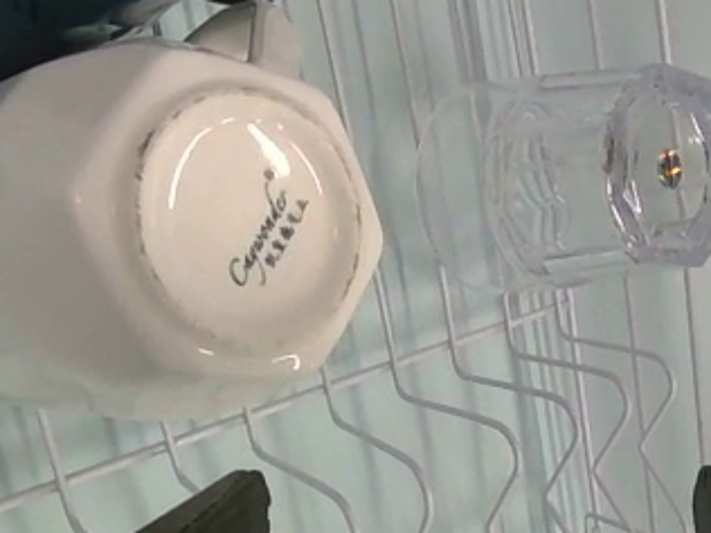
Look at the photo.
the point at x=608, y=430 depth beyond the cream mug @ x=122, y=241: 11.1 in.
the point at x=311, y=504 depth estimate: 12.9 in.
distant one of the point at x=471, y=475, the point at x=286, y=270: The point at x=471, y=475.
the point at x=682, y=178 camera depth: 11.1 in.
